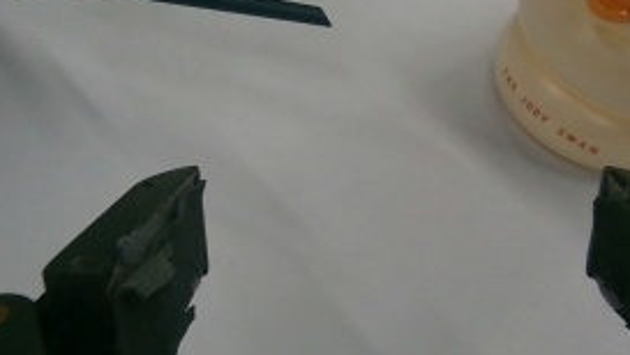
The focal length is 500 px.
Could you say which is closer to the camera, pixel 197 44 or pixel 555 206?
pixel 555 206

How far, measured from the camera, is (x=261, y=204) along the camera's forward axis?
201 millimetres

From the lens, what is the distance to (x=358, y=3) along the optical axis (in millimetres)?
271

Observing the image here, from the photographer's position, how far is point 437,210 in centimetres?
20.0

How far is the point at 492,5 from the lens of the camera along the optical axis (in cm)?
27.4

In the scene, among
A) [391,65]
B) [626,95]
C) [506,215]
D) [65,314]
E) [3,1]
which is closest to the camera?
[65,314]

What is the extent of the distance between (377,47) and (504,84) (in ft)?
0.222

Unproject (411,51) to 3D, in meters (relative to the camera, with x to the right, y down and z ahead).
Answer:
(0.049, -0.064, 0.250)

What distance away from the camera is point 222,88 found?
23.5cm

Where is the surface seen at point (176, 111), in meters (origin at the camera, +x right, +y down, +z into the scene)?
(-0.061, -0.029, 0.227)

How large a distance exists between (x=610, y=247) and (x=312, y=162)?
138 millimetres

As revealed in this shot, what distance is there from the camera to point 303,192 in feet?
0.670

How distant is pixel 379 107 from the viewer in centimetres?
23.0

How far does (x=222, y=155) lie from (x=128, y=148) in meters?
0.040

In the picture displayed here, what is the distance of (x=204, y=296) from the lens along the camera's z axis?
181 mm

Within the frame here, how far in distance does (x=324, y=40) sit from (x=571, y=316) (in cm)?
16.8

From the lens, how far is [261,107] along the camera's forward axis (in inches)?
9.02

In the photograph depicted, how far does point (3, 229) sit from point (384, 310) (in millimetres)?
144

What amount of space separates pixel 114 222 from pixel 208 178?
0.430 ft

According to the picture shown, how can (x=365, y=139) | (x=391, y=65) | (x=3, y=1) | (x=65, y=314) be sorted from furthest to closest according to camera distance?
(x=3, y=1)
(x=391, y=65)
(x=365, y=139)
(x=65, y=314)

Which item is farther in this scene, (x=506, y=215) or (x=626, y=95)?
(x=506, y=215)

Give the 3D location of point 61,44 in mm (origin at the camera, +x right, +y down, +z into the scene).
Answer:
(-122, -64, 249)

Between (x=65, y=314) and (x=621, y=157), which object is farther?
(x=621, y=157)
